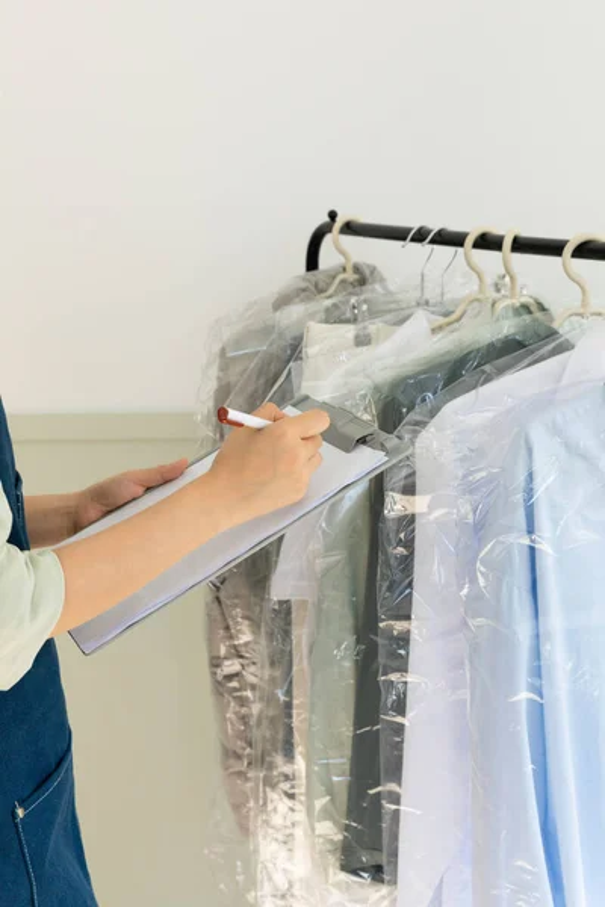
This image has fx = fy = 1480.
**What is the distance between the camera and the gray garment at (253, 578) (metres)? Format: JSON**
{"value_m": 1.559}

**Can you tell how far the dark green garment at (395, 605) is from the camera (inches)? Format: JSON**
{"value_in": 50.7}

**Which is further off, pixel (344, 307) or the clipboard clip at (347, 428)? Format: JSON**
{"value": "pixel (344, 307)"}

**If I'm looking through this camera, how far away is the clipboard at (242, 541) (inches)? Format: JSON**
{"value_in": 48.3}

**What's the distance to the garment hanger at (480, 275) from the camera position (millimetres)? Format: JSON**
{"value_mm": 1453}

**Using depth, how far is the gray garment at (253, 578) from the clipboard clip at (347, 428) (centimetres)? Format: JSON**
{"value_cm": 35.6}

